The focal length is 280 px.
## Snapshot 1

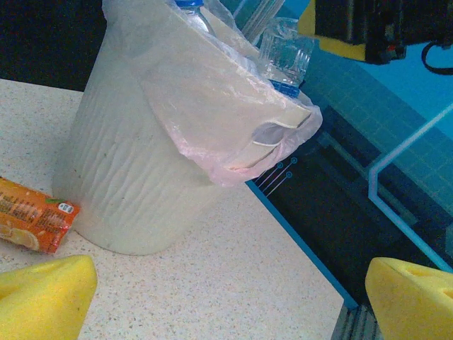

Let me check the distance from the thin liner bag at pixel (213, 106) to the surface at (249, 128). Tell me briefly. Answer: I get 4.2 centimetres.
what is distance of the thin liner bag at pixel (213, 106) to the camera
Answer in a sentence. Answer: The camera is 24.2 centimetres from the thin liner bag at pixel (213, 106).
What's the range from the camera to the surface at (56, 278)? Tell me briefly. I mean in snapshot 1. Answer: 7.5 centimetres.
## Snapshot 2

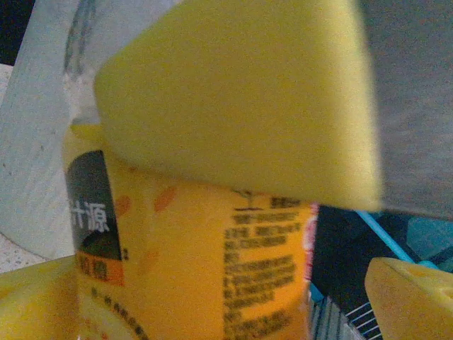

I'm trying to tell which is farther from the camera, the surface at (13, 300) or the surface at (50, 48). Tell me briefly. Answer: The surface at (50, 48).
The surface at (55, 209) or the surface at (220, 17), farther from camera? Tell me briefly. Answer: I'd go with the surface at (55, 209).
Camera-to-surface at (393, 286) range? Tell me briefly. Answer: Estimated at 7.8 centimetres.
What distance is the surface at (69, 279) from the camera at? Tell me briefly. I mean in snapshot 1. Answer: 8.0 centimetres from the camera.
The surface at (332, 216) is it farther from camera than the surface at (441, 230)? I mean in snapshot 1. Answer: Yes.
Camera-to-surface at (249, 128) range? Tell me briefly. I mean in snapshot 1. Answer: Roughly 26.3 centimetres.
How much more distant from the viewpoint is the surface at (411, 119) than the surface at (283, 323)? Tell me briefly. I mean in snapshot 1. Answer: Roughly 13.5 centimetres farther from the camera.
